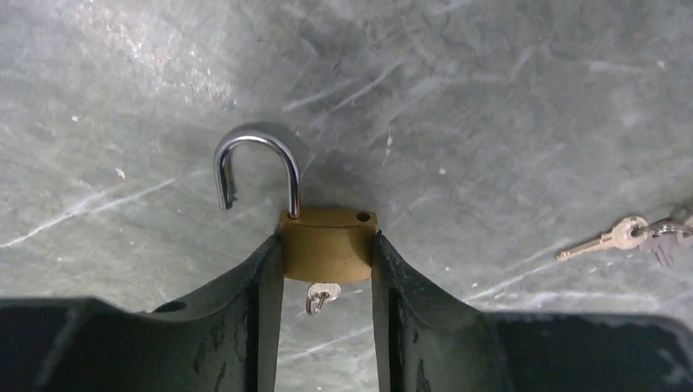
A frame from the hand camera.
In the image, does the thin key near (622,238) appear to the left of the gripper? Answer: No
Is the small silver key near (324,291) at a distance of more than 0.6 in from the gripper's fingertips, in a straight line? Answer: Yes
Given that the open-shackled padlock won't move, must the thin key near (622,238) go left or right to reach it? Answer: Left
